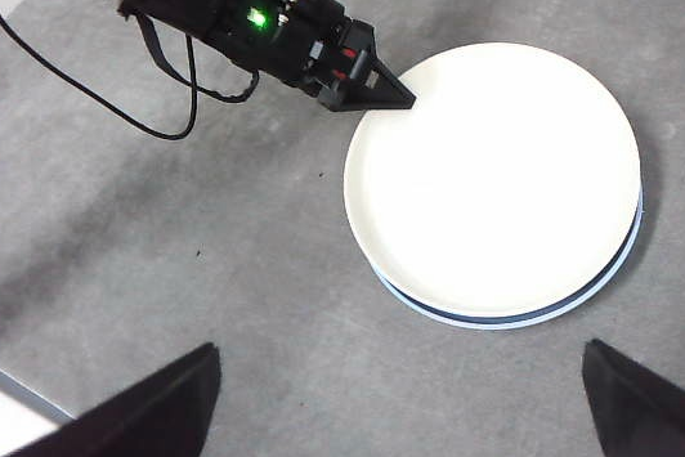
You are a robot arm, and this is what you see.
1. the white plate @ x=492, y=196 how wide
21cm
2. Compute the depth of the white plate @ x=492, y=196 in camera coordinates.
42cm
